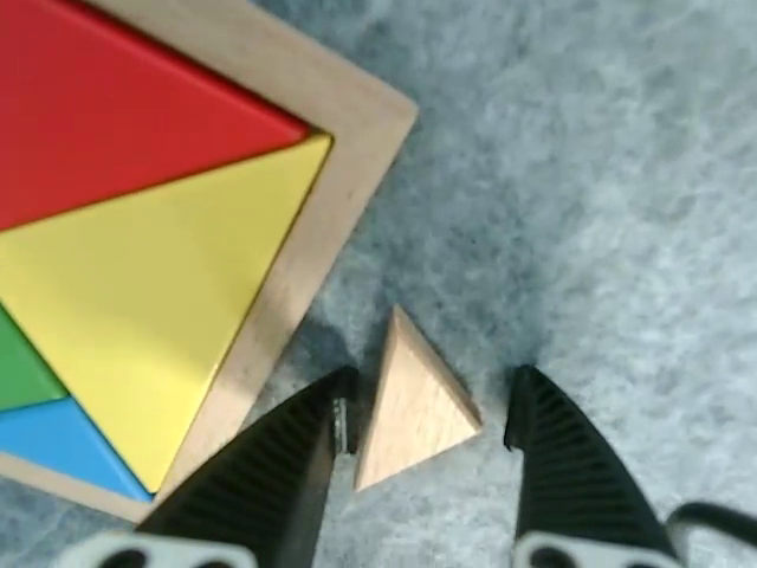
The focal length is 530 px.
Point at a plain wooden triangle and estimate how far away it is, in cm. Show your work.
Pixel: (411, 406)
Edges: (376, 397), (480, 422)
Size in pixels = √((480 - 376)² + (422 - 397)²) = 107 px
Real size ≈ 2.4 cm
Depth = focal length × real size / size in pixels = 530 × 2.4 / 107 = 11.9 cm
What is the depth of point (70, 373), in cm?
11.0
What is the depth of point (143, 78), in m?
0.080
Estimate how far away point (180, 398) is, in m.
0.113
